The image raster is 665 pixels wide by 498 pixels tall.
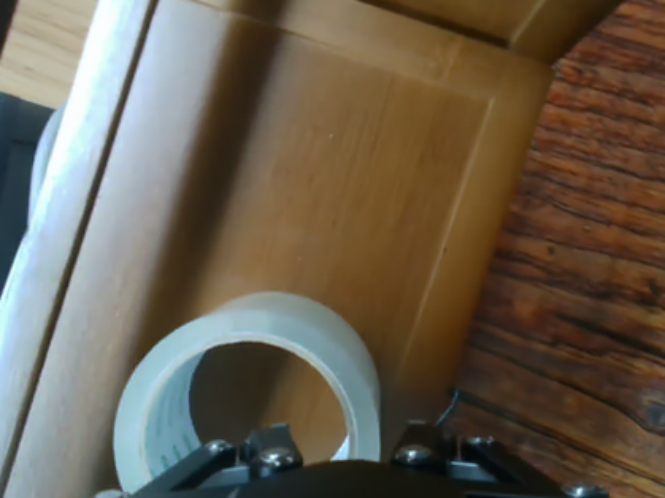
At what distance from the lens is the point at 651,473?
581mm

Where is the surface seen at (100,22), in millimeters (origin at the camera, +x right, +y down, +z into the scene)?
(-103, -101, 323)

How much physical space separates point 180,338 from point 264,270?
67 millimetres

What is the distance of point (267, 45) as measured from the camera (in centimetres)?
31.7

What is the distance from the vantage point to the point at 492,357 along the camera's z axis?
585mm

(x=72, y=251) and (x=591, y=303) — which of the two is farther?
(x=591, y=303)

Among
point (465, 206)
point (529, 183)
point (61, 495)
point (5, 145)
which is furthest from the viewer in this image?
point (5, 145)

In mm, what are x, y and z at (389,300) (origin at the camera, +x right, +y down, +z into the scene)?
(26, 23, 321)

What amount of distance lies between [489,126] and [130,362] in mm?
194

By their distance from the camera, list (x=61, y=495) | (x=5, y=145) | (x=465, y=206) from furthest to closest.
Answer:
(x=5, y=145) > (x=61, y=495) > (x=465, y=206)

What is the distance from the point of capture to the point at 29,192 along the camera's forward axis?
684 millimetres

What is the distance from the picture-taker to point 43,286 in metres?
0.331

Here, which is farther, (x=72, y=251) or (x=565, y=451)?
(x=565, y=451)

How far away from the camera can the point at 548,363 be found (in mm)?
582

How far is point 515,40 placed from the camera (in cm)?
29.5

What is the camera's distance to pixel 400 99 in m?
0.315

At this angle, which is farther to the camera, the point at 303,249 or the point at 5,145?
the point at 5,145

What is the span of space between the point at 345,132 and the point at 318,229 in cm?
4.5

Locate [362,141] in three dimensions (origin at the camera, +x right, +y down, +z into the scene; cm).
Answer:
(1.3, -4.8, 31.8)

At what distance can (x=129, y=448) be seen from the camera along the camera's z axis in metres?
0.268

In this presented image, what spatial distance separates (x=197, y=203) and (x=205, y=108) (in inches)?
1.68

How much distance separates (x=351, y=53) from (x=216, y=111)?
0.215ft

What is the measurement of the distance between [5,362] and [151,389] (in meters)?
0.109
